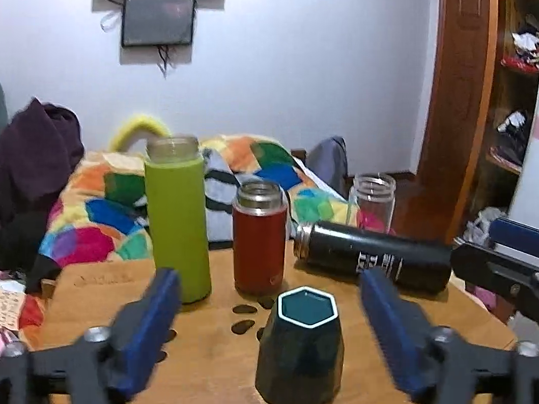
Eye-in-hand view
<question>Which way would a fan aimed from the tall green bottle located at (177, 222) at the shorter red flask push the air, right or left as seen by the camera?</question>
<answer>Right</answer>
<question>With the gripper at the image centre, which of its sides is more likely to bump the tall green bottle located at (177, 222), right or left?</question>
<answer>Left</answer>
<question>Turn the image a quarter turn counterclockwise. Which of the shorter red flask or the cup would then be further left?</question>
<answer>The shorter red flask</answer>
